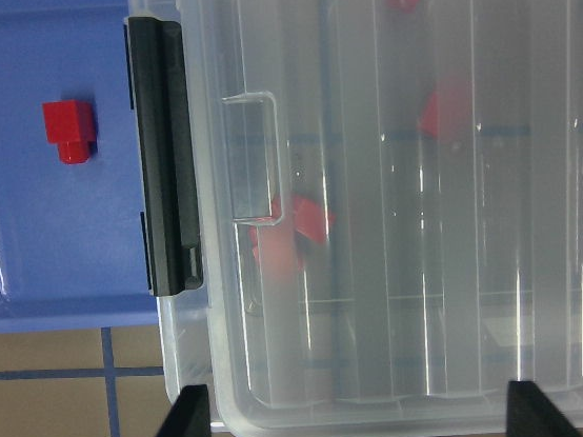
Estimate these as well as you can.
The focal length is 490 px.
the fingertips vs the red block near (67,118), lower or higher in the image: lower
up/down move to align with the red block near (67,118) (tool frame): up: 11.6 cm
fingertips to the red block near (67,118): 40.8 cm
